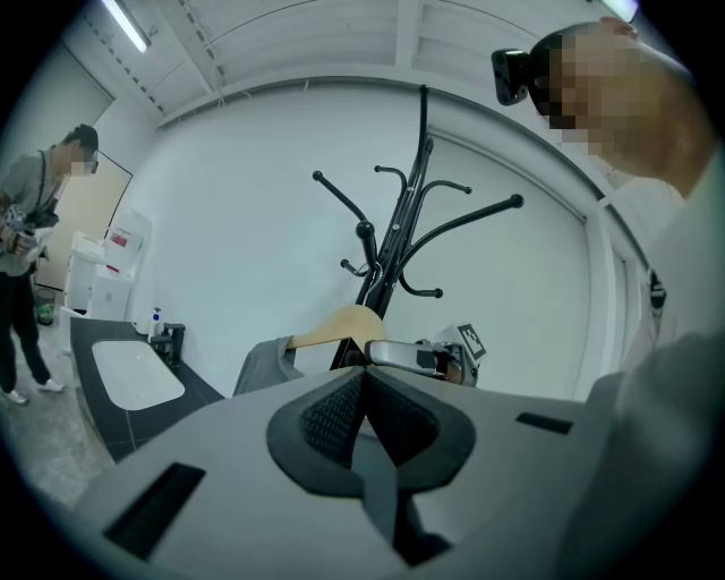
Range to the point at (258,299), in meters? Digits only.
0.582
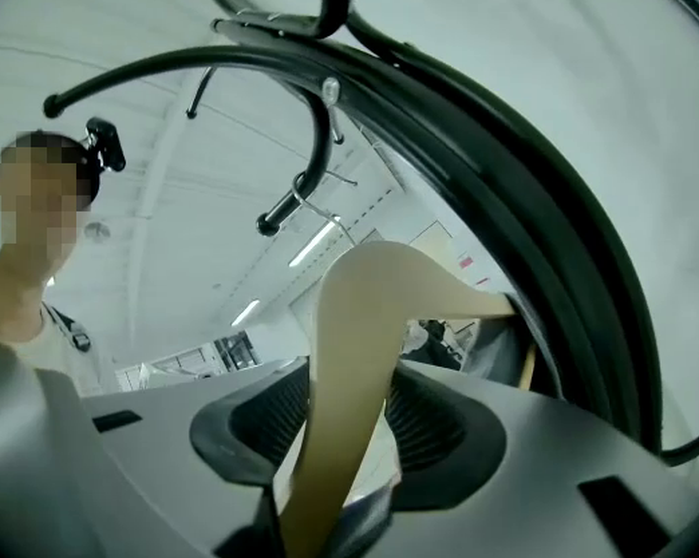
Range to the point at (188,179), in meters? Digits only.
1.277
